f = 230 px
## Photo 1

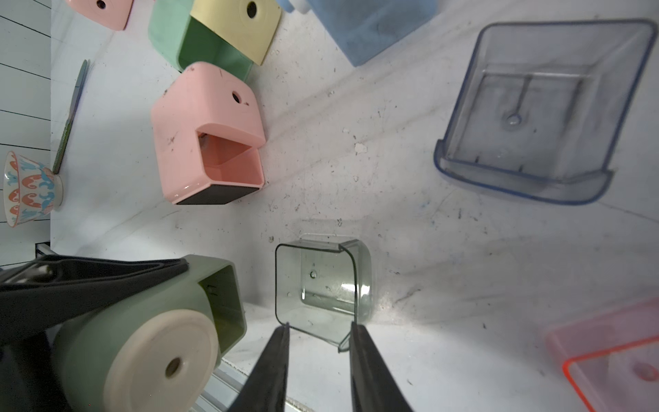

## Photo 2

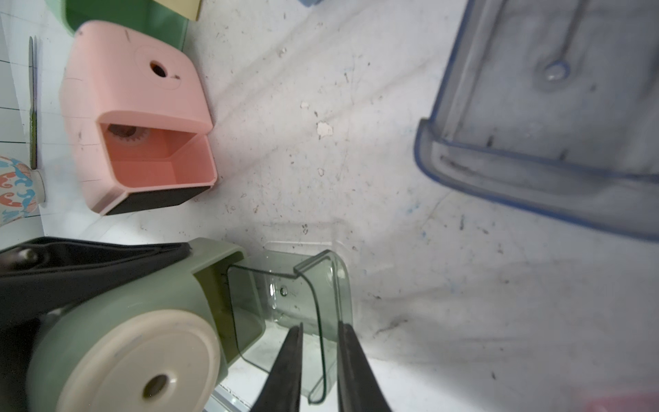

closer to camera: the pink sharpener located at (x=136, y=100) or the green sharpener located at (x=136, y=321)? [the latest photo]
green sharpener
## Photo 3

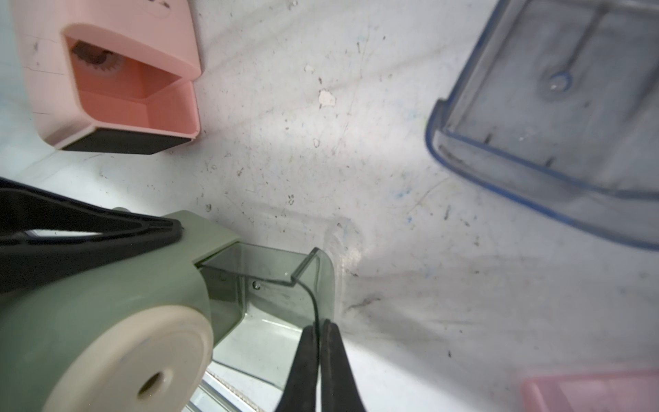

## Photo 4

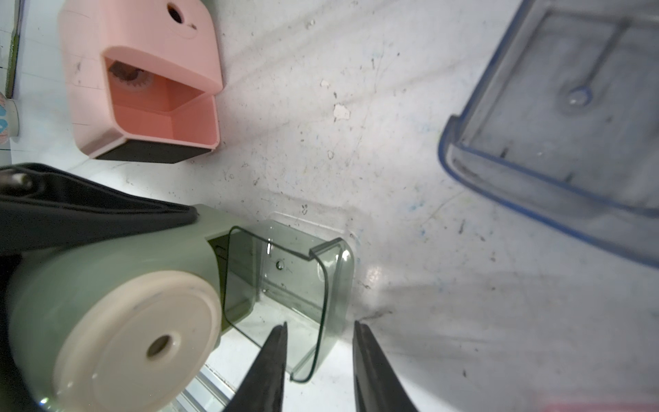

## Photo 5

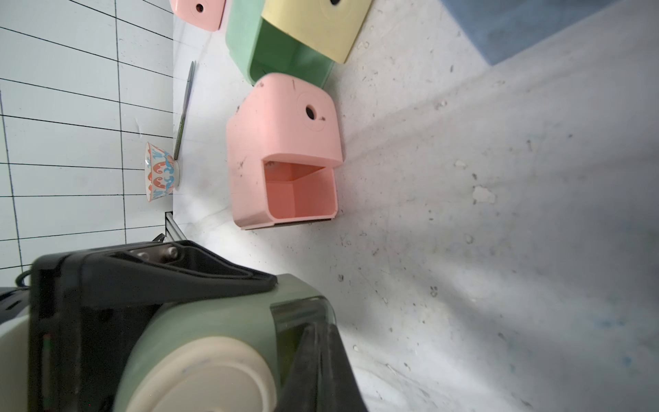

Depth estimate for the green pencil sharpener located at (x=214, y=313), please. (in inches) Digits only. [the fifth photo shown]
3.9
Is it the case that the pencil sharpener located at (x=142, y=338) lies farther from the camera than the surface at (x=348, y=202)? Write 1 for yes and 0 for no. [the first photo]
0
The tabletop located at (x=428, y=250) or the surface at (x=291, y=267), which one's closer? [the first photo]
tabletop located at (x=428, y=250)
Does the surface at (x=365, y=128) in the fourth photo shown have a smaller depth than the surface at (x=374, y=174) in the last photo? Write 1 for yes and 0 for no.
1
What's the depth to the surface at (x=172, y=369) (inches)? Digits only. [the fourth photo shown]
3.6
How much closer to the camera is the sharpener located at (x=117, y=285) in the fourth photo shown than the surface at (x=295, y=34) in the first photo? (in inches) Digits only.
3.8
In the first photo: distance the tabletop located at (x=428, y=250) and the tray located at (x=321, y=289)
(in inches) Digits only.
3.0
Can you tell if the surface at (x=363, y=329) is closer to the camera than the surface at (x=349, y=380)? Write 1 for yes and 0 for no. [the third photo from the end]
0
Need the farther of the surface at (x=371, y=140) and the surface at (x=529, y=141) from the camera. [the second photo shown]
surface at (x=371, y=140)
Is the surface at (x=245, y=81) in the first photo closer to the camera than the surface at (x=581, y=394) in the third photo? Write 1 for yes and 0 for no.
0
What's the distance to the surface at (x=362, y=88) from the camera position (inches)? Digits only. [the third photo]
3.8
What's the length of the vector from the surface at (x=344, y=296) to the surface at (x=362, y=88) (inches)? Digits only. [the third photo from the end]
3.5
